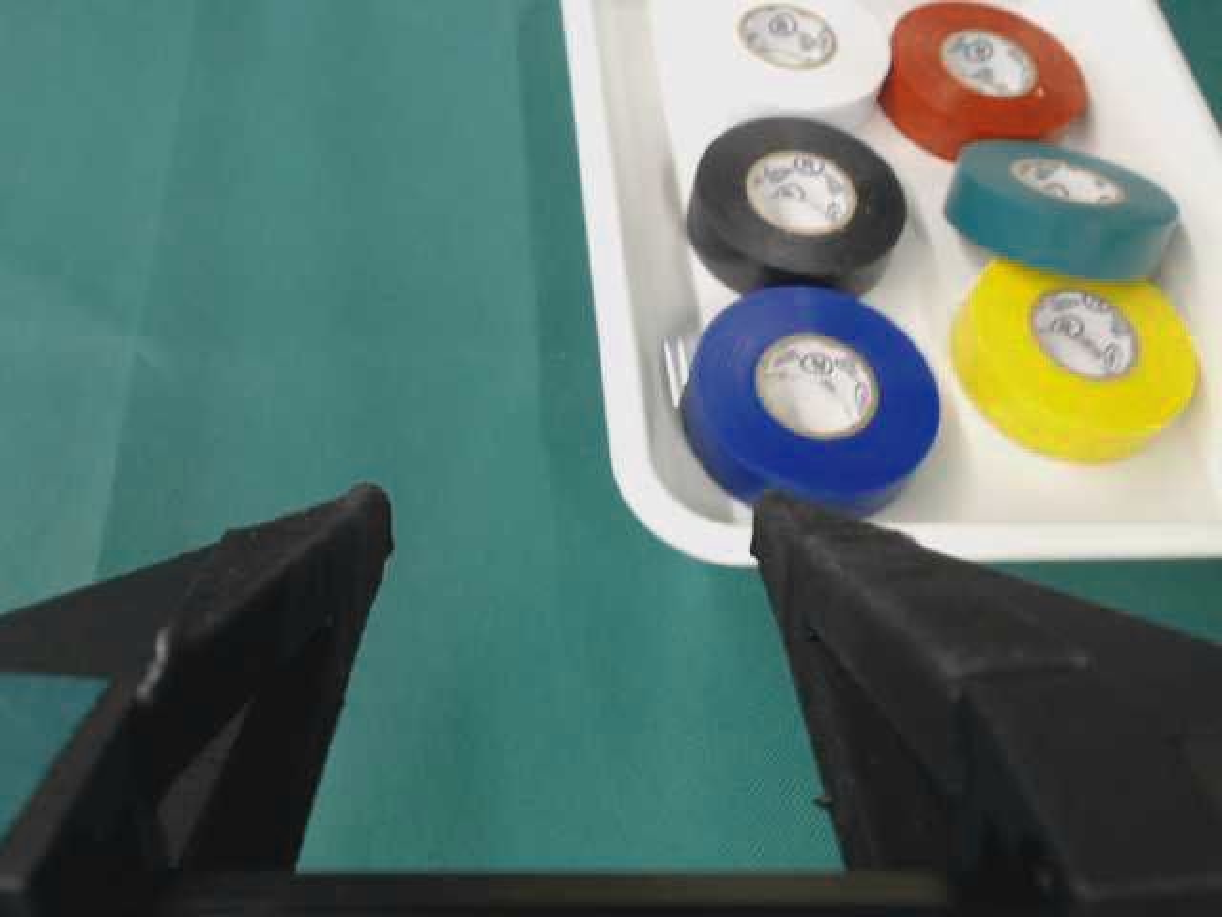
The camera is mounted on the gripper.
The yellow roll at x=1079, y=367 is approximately 7.6 centimetres in width.
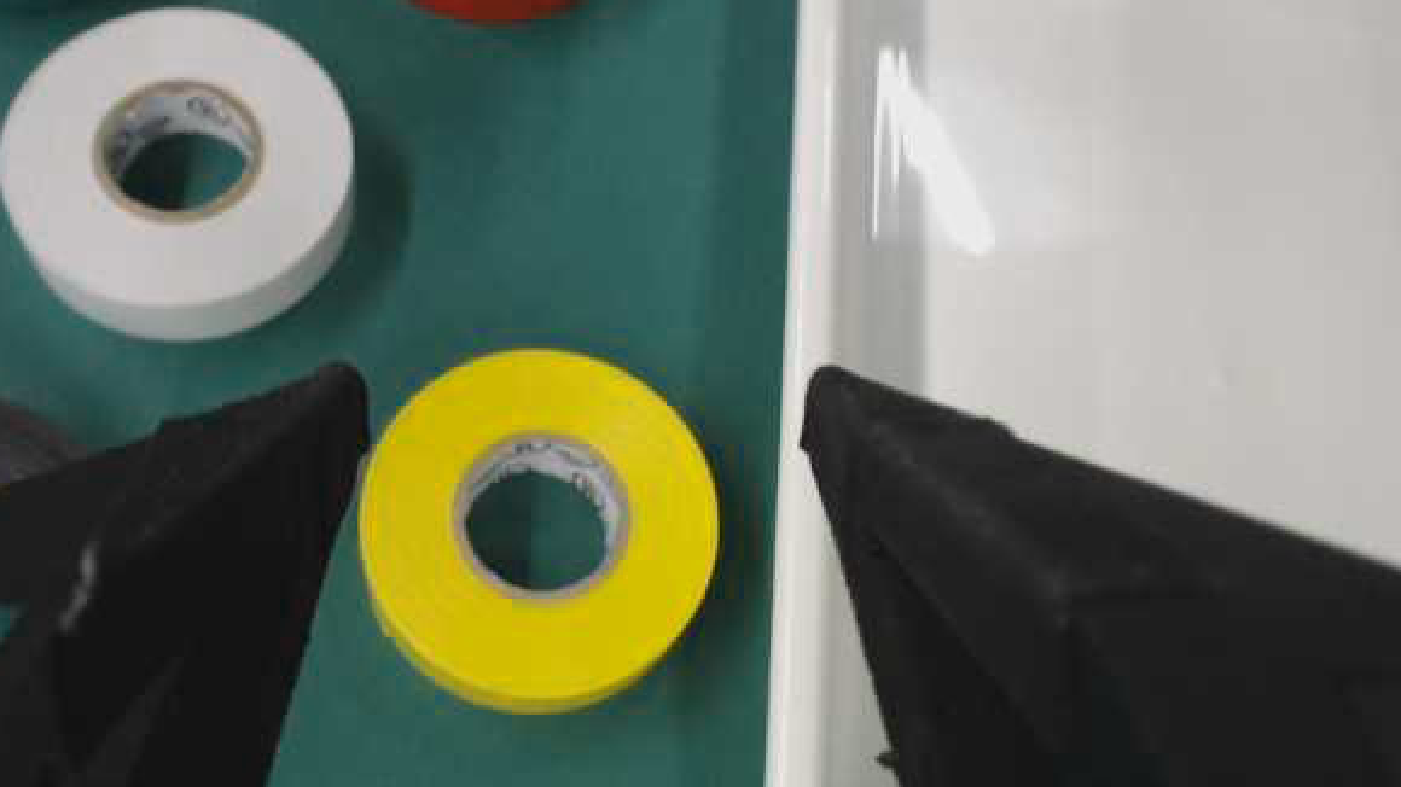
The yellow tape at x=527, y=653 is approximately 7.3 centimetres in width.
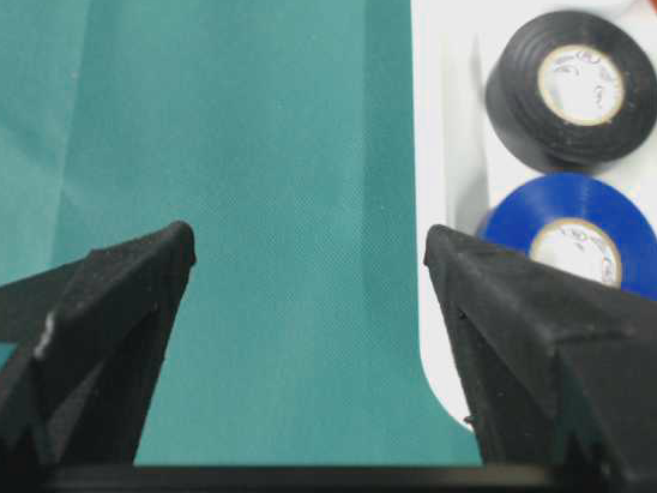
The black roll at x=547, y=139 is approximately 7.3 centimetres in width.
